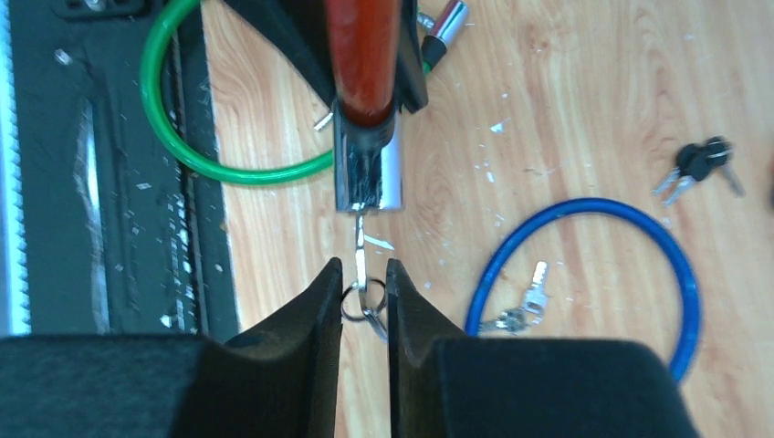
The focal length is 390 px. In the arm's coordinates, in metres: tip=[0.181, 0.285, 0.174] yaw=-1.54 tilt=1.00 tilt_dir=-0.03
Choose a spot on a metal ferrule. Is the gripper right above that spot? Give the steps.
Metal ferrule: pixel (366, 146)
Going straight down, the gripper lands at: (356, 269)
Gap right in the image: about -0.003 m
Gap up in the image: about 0.034 m
Image right, in the arm's axes = (cos(yaw), sin(yaw)) = (cos(-1.54), sin(-1.54)) = (0.031, -1.000)
Image up, in the arm's axes = (-sin(yaw), cos(yaw)) = (1.000, 0.031)
Move = gap right * image right + gap up * image up = -0.003 * (0.031, -1.000) + 0.034 * (1.000, 0.031) = (0.034, 0.004) m
Goal = tip + move = (0.181, 0.285) + (0.034, 0.004) = (0.215, 0.289) m
Length of the move = sqrt(0.034^2 + 0.004^2) = 0.034 m
Lined up (within 0.02 m)? 0.034 >= 0.02, so no
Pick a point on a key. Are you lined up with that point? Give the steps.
Key: pixel (689, 150)
Going straight down, the gripper lands at: (356, 269)
Gap right in the image: about 0.272 m
Gap up in the image: about 0.098 m
Image right, in the arm's axes = (cos(yaw), sin(yaw)) = (cos(-1.54), sin(-1.54)) = (0.031, -1.000)
Image up, in the arm's axes = (-sin(yaw), cos(yaw)) = (1.000, 0.031)
Move = gap right * image right + gap up * image up = 0.272 * (0.031, -1.000) + 0.098 * (1.000, 0.031) = (0.106, -0.269) m
Goal = tip + move = (0.181, 0.285) + (0.106, -0.269) = (0.287, 0.016) m
Length of the move = sqrt(0.106^2 + (-0.269)^2) = 0.289 m
Lined up (within 0.02 m)? 0.289 >= 0.02, so no
